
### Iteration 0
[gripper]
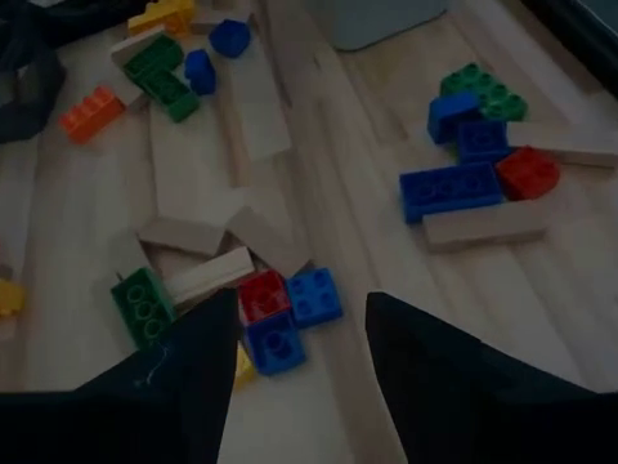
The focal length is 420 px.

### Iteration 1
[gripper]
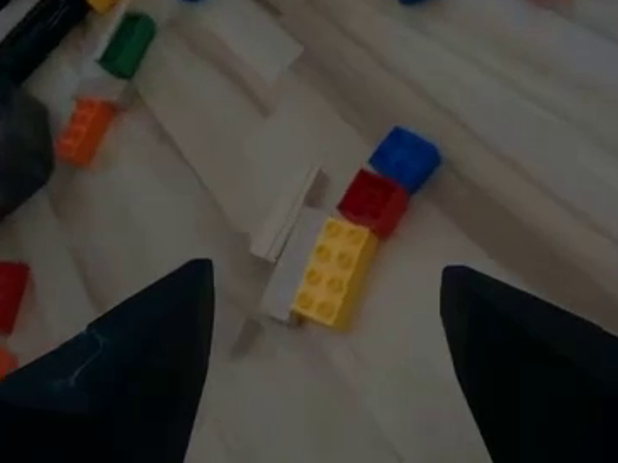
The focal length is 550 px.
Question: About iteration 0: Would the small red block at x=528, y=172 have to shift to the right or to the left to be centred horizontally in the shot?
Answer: left

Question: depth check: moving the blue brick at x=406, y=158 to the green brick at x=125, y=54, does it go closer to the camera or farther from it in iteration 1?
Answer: farther

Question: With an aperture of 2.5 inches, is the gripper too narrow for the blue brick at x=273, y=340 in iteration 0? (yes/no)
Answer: no

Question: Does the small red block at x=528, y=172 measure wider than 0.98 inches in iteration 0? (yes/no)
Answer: yes

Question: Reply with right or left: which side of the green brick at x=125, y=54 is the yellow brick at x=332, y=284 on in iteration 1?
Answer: right

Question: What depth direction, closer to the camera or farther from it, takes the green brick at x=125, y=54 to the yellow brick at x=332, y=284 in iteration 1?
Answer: closer

